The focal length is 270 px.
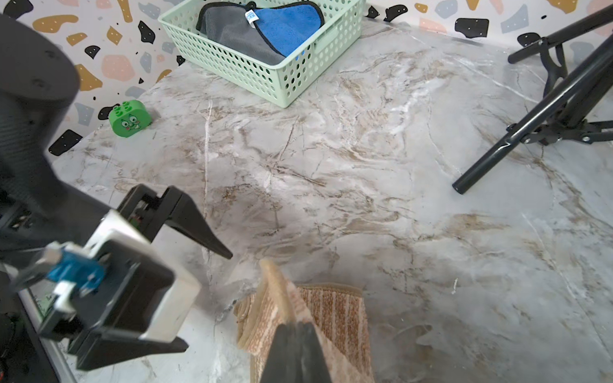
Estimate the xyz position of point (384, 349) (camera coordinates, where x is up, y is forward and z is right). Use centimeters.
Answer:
(-13.8, 26.7, 7.3)

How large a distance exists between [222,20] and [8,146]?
535 mm

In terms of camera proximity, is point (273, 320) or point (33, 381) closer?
point (273, 320)

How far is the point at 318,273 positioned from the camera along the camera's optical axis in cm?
31.1

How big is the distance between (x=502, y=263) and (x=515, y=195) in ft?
0.280

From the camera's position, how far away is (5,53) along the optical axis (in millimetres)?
118

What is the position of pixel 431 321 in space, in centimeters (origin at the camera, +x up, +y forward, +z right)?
(-11.7, 27.4, 12.0)

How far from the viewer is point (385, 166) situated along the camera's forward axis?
374 mm

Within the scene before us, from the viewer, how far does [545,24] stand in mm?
441

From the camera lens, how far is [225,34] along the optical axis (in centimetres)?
55.4

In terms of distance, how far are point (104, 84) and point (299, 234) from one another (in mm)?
520

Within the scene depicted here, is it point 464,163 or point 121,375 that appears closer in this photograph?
point 121,375

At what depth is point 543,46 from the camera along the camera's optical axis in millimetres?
360

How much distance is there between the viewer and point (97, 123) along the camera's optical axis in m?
0.558

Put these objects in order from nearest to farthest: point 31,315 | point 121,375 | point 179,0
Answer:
point 121,375 → point 31,315 → point 179,0

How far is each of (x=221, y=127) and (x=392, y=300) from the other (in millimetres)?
353

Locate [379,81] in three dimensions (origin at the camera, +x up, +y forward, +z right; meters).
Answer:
(0.174, 0.463, 0.123)

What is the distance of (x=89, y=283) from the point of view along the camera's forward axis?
137mm

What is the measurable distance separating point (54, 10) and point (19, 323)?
457mm

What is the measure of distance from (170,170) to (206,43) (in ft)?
0.718

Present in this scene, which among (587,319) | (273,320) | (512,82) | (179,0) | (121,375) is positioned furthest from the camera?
(179,0)

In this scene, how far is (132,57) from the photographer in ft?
1.833
